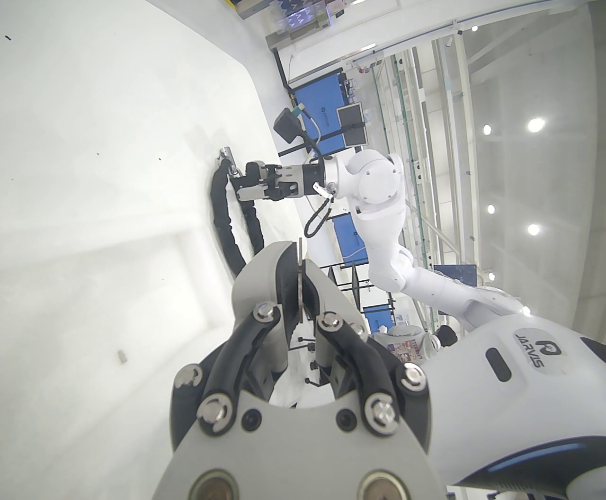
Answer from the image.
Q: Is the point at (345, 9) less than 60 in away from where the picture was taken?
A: No
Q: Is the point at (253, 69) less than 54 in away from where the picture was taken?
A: No
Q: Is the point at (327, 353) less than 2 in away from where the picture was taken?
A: No
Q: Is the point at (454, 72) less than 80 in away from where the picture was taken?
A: No
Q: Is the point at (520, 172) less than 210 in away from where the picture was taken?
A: Yes
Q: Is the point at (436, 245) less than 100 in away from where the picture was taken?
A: No
